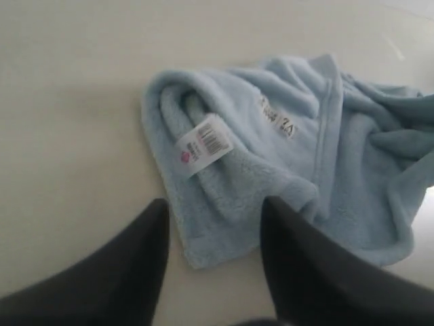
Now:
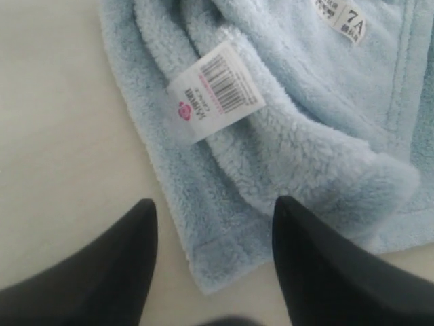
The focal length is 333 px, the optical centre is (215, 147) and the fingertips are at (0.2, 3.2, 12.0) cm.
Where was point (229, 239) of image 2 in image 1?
[210, 237]
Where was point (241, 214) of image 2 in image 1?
[217, 223]
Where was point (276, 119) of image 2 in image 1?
[239, 155]
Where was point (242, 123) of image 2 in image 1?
[220, 163]
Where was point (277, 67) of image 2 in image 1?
[240, 136]
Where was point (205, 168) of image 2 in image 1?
[196, 192]
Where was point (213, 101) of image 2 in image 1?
[203, 149]
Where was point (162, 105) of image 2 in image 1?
[172, 153]
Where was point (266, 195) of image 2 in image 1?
[235, 204]
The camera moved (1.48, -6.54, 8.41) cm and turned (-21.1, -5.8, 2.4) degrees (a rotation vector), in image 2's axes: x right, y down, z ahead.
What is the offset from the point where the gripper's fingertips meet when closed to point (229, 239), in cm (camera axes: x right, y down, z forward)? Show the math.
In image 1: (210, 237)
Lens distortion: small
Without the rotation = (210, 237) rotated by (21.1, 5.8, -2.4) degrees = (245, 112)
Parallax in y = 112 - 239 = -127 px
Pixels from centre = 112 - 147 = -35 px
Depth = (focal length * move down - pixels from centre * move ahead) / parallax = (333 * (-6.54) - (-35) * 8.41) / (-127) = (-2177.82 - (-294.35)) / (-127) = -1883.47 / (-127) = 14.8 cm
Right of the camera = (x - centre x) * depth / focal length = (229 - 215) * 14.8 / 333 = 0.6 cm
Down from the camera = (y - centre y) * depth / focal length = (239 - 147) * 14.8 / 333 = 4.1 cm
From the fingertips = (right, down, depth) - fingertips = (0.6, 4.1, 14.8) - (0.2, 3.2, 12.0) = (0.4, 0.9, 2.8) cm
Between the fingers? no
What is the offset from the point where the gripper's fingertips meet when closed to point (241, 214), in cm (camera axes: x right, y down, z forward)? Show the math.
In image 1: (217, 223)
Lens distortion: small
Without the rotation = (217, 223) rotated by (21.1, 5.8, -2.4) degrees = (252, 98)
Parallax in y = 98 - 214 = -116 px
Pixels from centre = 98 - 147 = -49 px
Depth = (focal length * move down - pixels from centre * move ahead) / parallax = (333 * (-6.54) - (-49) * 8.41) / (-116) = (-2177.82 - (-412.09)) / (-116) = -1765.73 / (-116) = 15.2 cm
Right of the camera = (x - centre x) * depth / focal length = (241 - 215) * 15.2 / 333 = 1.2 cm
Down from the camera = (y - centre y) * depth / focal length = (214 - 147) * 15.2 / 333 = 3.1 cm
From the fingertips = (right, down, depth) - fingertips = (1.2, 3.1, 15.2) - (0.2, 3.2, 12.0) = (1.0, -0.1, 3.2) cm
Between the fingers? no
